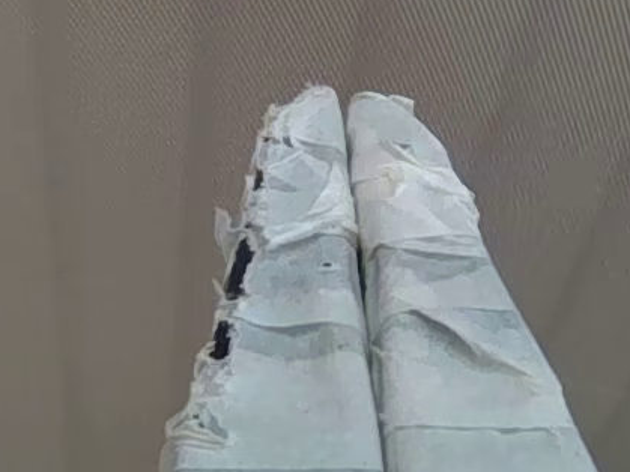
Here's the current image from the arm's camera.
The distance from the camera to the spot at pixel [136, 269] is 34 centimetres.
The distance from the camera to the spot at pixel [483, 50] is 28 centimetres.
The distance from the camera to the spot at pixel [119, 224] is 32 centimetres.
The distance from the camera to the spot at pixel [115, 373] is 38 centimetres.
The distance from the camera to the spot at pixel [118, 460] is 43 centimetres.
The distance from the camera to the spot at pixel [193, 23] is 27 centimetres.
